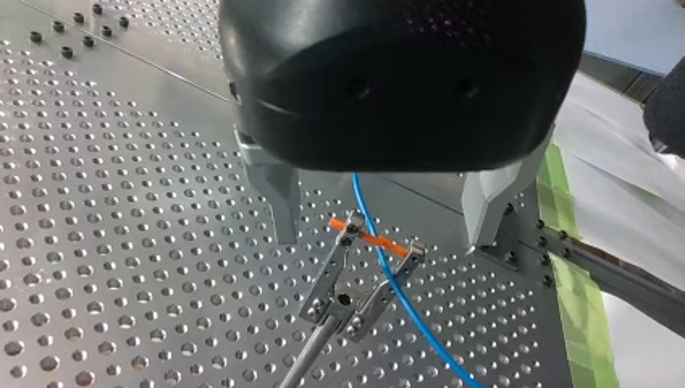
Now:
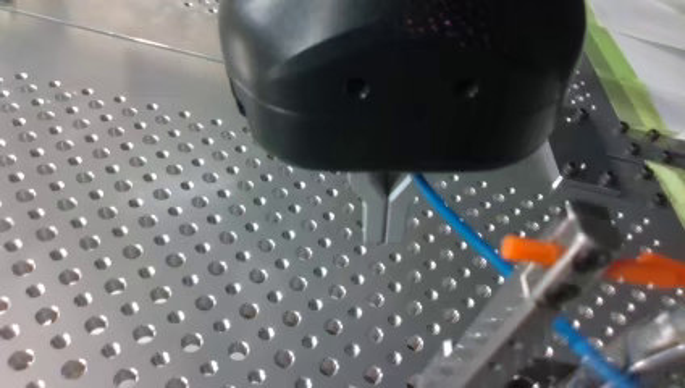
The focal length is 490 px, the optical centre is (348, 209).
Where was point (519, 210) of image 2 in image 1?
[435, 262]
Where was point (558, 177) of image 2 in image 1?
[471, 246]
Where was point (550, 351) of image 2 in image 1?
[423, 355]
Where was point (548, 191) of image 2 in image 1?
[461, 255]
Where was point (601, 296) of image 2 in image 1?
[474, 332]
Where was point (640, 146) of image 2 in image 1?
[547, 240]
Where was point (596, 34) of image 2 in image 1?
[549, 150]
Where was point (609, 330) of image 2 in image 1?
[472, 354]
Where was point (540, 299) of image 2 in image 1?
[340, 243]
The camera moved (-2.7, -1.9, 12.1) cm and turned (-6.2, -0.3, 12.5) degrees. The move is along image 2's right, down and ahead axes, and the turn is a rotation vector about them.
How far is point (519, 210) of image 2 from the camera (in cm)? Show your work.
Same point in image 1: (435, 262)
Lens distortion: small
Corrected for the turn = (435, 262) rotated by (6.2, 0.3, -12.5) degrees = (441, 189)
Shift in x = 441 - 519 = -78 px
Pixels from centre = 441 - 348 = 93 px
Depth = (focal length · move right - pixels from centre · move ahead) / shift = (490 · (-2.7) - 93 · 12.1) / (-78) = (-1323 - 1125.3) / (-78) = -2448.3 / (-78) = 31.4 cm
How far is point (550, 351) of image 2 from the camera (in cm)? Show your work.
Same point in image 1: (423, 355)
Lens distortion: small
Corrected for the turn = (423, 355) rotated by (6.2, 0.3, -12.5) degrees = (447, 280)
Shift in x = 447 - 550 = -103 px
Pixels from centre = 447 - 348 = 99 px
Depth = (focal length · move right - pixels from centre · move ahead) / shift = (490 · (-2.7) - 99 · 12.1) / (-103) = (-1323 - 1197.9) / (-103) = -2520.9 / (-103) = 24.5 cm
